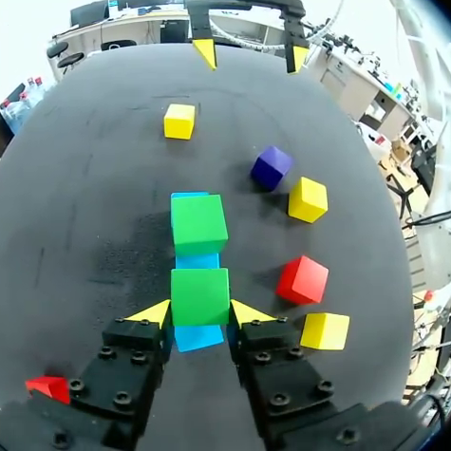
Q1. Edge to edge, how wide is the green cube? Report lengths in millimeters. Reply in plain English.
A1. The green cube: about 30 millimeters.

